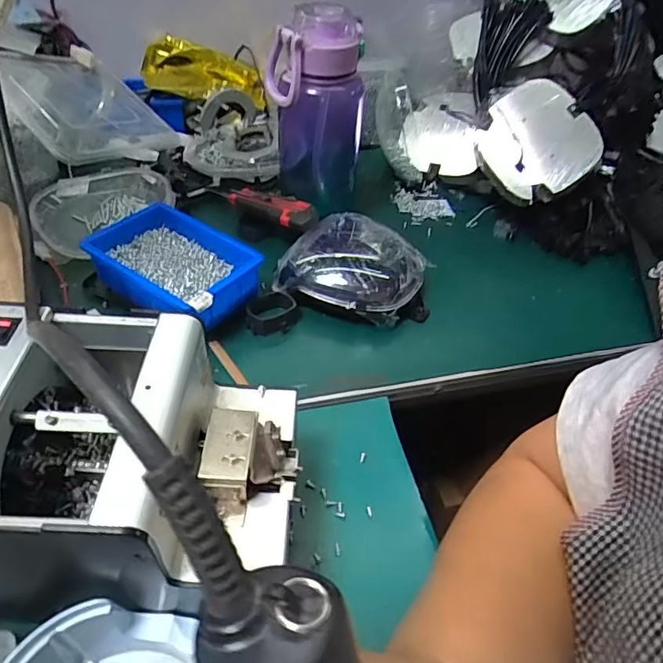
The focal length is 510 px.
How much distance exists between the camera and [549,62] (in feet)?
2.111

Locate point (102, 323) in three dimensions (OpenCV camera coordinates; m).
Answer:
(-0.130, -0.005, 0.288)

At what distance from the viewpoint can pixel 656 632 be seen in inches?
8.80

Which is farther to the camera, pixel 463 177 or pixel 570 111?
pixel 463 177

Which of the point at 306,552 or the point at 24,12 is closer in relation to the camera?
the point at 306,552

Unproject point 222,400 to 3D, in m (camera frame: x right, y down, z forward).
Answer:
(-0.070, 0.044, 0.329)

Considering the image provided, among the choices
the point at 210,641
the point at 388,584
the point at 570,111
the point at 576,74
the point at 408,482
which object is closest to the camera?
the point at 210,641

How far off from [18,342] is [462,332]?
0.409 metres

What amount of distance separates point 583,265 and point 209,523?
59.2 cm

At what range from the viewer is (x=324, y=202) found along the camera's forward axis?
0.683 m

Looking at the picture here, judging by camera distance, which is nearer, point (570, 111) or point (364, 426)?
point (364, 426)

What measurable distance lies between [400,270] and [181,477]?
0.412 metres

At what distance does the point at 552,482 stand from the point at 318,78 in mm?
407

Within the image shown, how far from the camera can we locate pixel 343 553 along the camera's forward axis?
0.347 m

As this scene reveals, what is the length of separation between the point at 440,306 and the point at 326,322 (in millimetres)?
124

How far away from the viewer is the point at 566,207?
2.025 feet

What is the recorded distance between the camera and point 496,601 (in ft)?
0.847

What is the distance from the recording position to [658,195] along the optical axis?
1.969ft

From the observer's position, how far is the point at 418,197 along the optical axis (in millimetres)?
682

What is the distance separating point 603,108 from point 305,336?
0.435 m

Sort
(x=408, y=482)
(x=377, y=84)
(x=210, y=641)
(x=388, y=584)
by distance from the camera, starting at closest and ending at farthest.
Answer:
(x=210, y=641) → (x=388, y=584) → (x=408, y=482) → (x=377, y=84)

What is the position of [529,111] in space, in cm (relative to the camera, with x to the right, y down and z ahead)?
(22.6, -25.1, 58.1)

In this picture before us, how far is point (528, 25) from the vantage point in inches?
24.13
